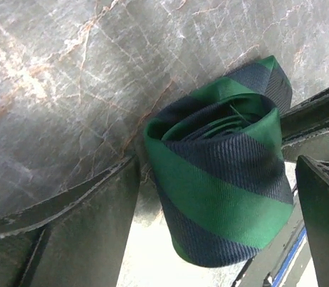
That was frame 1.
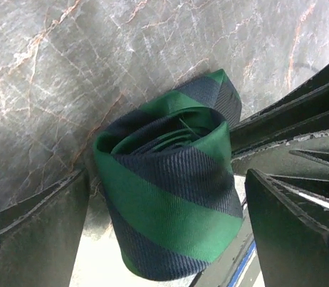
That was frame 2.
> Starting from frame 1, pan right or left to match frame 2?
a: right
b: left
a: right
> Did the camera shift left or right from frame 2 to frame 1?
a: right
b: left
b: left
